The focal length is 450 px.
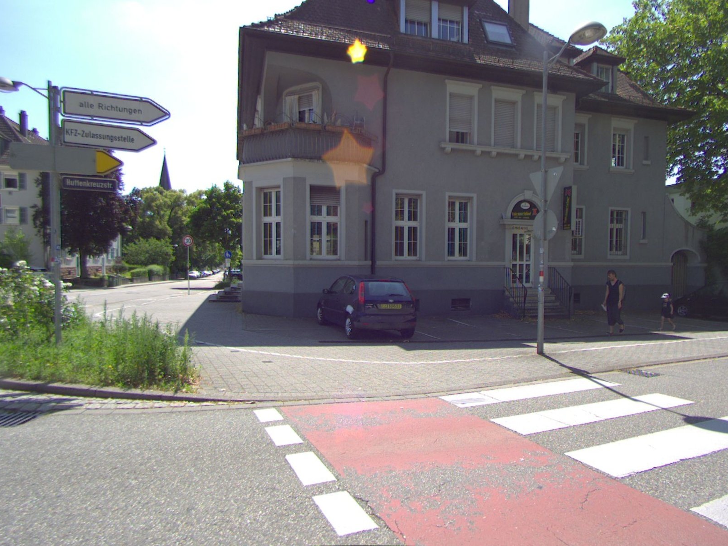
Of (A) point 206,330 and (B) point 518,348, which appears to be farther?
(A) point 206,330

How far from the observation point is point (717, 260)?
826 inches

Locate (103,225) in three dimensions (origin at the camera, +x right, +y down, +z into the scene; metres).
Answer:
(-23.85, -4.19, 41.12)

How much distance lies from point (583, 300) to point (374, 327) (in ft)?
40.0

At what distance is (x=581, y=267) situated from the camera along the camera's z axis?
64.1 feet

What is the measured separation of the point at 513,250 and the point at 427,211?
4021 mm

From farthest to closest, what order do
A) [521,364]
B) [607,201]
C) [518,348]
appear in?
1. [607,201]
2. [518,348]
3. [521,364]

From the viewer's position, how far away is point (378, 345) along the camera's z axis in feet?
30.2

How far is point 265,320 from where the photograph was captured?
12466 mm

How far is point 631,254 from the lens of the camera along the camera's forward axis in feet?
66.9

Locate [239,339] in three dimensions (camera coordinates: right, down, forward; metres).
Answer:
(-2.53, 1.30, 9.13)

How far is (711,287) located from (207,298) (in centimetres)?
2129

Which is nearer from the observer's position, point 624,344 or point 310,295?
point 624,344

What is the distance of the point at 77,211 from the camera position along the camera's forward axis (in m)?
39.8

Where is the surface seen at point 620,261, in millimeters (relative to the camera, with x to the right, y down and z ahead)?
(11539, -478, 20102)

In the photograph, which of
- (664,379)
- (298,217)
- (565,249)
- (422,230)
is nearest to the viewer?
(664,379)

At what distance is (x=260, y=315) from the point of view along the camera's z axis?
13.2 m

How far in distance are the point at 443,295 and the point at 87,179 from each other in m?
11.7

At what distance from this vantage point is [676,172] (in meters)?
25.2

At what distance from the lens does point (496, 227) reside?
16.5m

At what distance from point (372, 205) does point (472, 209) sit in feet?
12.5

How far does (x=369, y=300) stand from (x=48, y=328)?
19.7ft

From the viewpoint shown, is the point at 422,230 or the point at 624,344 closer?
the point at 624,344
